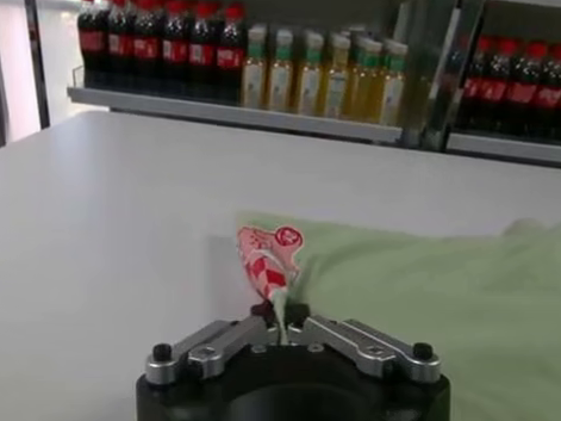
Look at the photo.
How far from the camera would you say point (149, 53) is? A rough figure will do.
0.97m
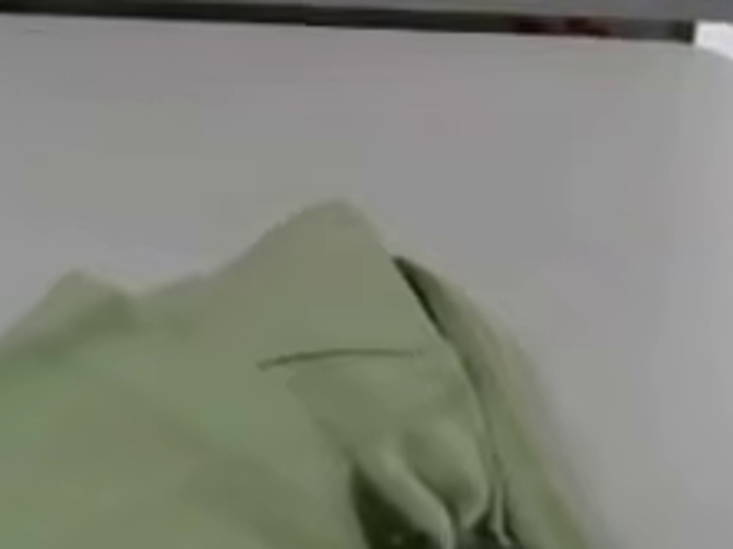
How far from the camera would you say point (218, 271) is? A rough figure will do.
0.32m
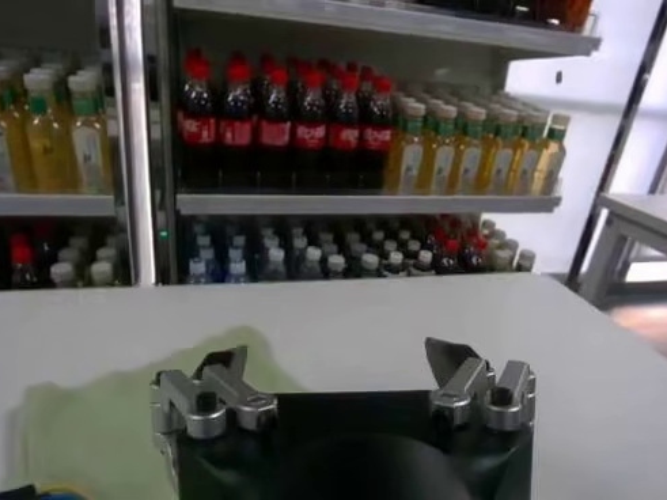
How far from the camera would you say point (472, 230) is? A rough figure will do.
1.13m
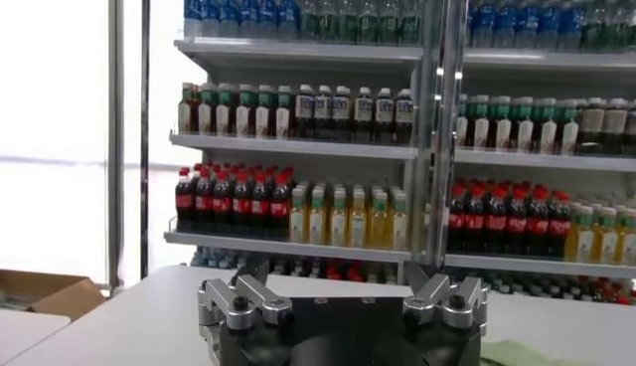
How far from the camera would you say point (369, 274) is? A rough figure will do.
1.31m
